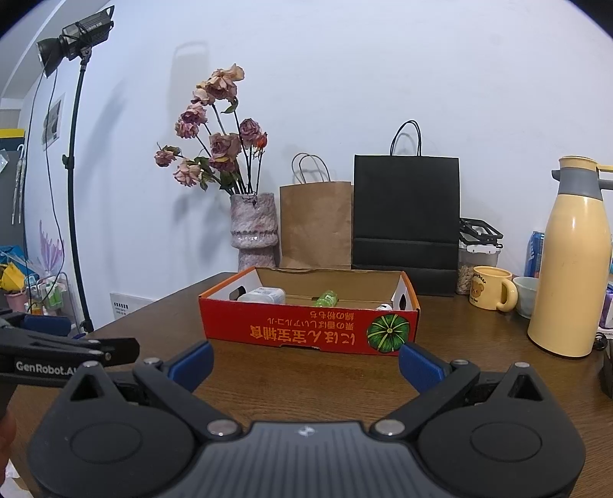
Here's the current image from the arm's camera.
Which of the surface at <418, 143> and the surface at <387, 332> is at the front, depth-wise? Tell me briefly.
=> Should be the surface at <387, 332>.
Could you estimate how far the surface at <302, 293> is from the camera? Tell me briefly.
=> Depth: 24.9 inches.
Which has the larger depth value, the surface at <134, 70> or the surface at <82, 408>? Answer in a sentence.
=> The farther one is the surface at <134, 70>.
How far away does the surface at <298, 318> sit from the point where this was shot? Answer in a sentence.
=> It's roughly 15.6 inches from the lens.
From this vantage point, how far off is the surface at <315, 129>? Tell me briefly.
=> Close to 29.1 inches.
